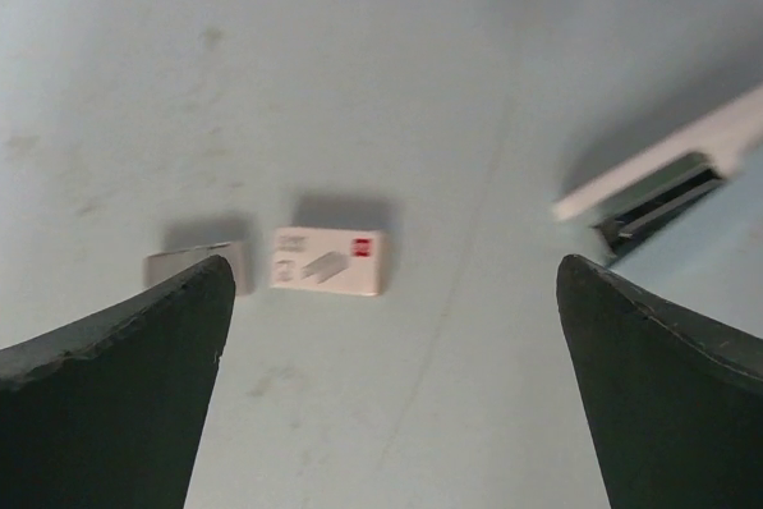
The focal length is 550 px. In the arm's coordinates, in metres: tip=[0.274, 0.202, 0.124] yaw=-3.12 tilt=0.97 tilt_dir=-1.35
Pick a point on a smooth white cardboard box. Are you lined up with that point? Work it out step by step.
Smooth white cardboard box: at (327, 261)
Spot straight below the gripper: (464, 254)
Gap right in the image ≈ -0.064 m
Gap up in the image ≈ -0.004 m
Image right, in the arm's axes = (cos(yaw), sin(yaw)) = (cos(-3.12), sin(-3.12)) = (-1.000, -0.022)
Image up, in the arm's axes = (-sin(yaw), cos(yaw)) = (0.022, -1.000)
Move = gap right · image right + gap up · image up = -0.064 · (-1.000, -0.022) + (-0.004) · (0.022, -1.000) = (0.064, 0.005) m
Goal = tip + move = (0.274, 0.202) + (0.064, 0.005) = (0.338, 0.207) m
Distance to move = √(0.064² + 0.005²) = 0.064 m
Lined up (within 0.02 m)? 0.064 ≥ 0.02, so no
